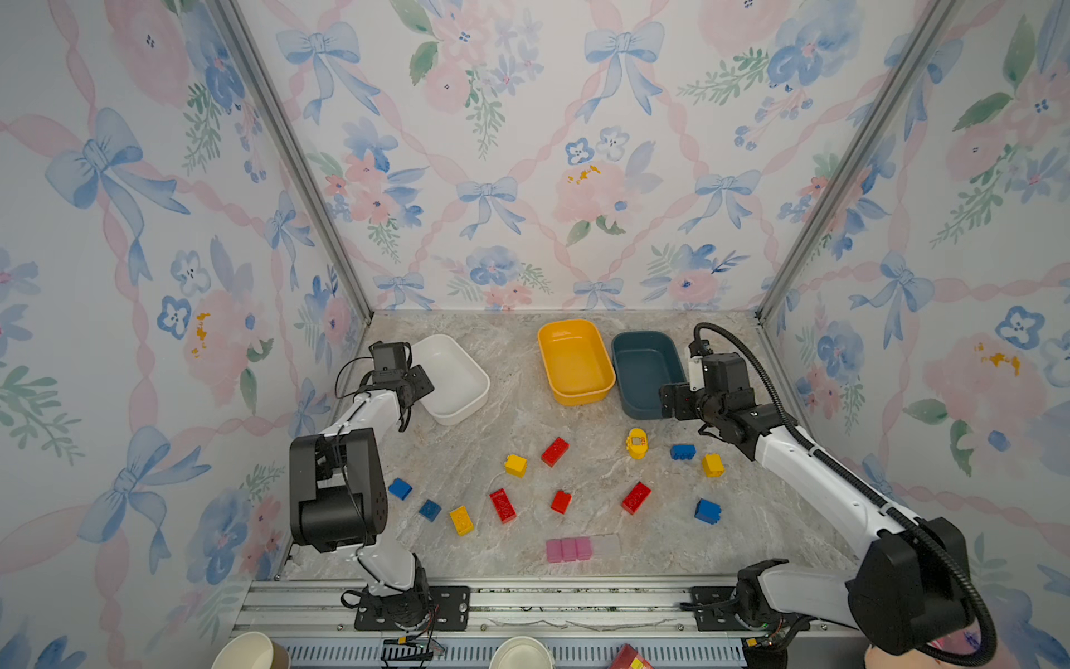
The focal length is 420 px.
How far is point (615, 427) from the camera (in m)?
0.996
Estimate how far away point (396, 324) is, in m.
1.211
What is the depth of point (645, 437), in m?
0.948
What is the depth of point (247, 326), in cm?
75.7
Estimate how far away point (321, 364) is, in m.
1.046
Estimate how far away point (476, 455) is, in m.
0.950
